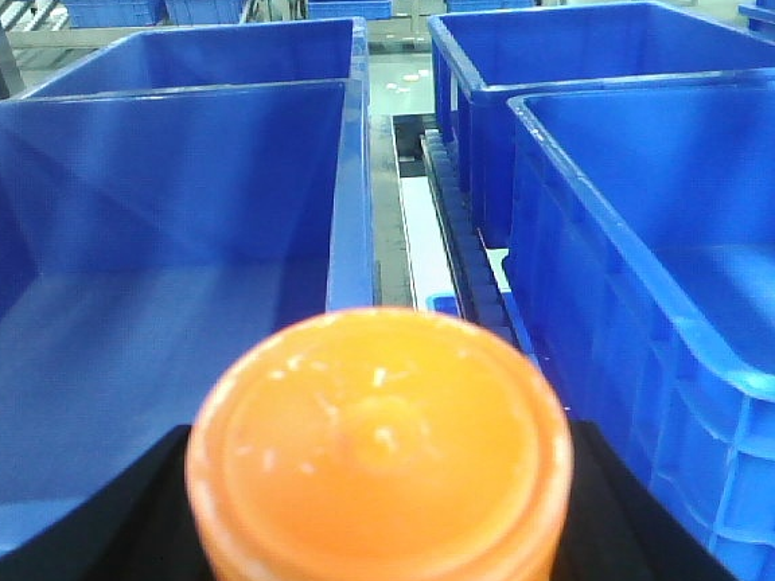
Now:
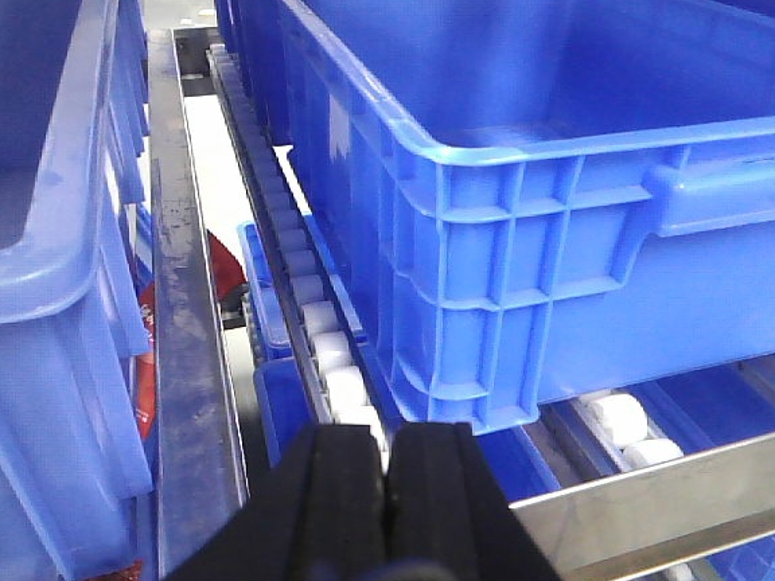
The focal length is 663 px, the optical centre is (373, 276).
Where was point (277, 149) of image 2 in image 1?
[491, 251]
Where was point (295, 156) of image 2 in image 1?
[511, 264]
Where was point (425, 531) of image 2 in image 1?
on the gripper
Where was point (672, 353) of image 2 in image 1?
out of view
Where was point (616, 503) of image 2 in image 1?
out of view
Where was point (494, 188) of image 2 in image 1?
out of view
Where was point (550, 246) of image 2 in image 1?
out of view
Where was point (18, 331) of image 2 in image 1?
hidden
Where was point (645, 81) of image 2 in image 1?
out of view
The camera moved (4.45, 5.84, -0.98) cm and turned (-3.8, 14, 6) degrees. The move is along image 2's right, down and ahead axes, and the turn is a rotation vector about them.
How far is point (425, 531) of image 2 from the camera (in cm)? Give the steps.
In image 1: it moves with the camera, so can't triangulate
Depth ≈ 8.3 cm
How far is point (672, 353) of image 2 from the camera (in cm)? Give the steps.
In image 1: out of view, so can't triangulate
Depth ≈ 37.7 cm
